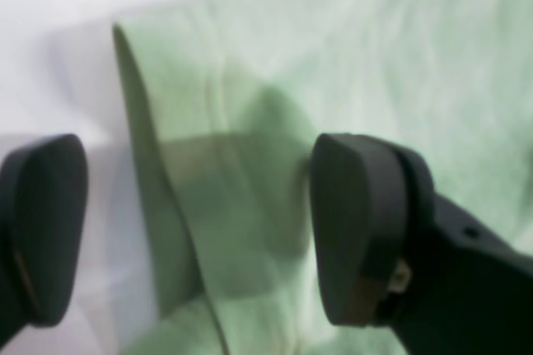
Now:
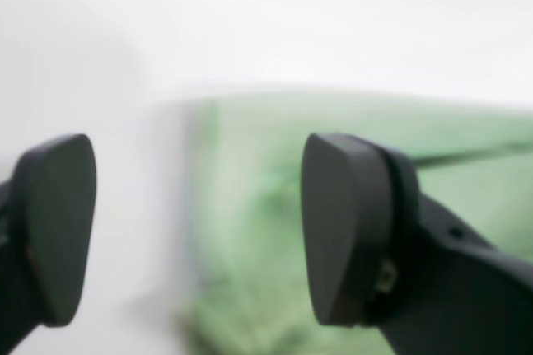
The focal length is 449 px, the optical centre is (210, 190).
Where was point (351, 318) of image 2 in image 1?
on the gripper
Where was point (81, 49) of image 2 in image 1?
out of view
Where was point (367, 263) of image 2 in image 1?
on the gripper
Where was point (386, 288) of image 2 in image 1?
on the gripper
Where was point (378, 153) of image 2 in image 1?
on the gripper
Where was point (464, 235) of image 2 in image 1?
on the gripper
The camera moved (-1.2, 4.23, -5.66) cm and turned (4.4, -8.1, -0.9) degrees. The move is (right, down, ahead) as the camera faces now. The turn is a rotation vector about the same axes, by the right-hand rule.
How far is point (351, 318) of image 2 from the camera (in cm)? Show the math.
Same point in image 1: it moves with the camera, so can't triangulate
Depth by eye: about 8.7 cm
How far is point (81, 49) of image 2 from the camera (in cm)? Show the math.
Same point in image 1: out of view, so can't triangulate
Depth by eye: about 17.9 cm
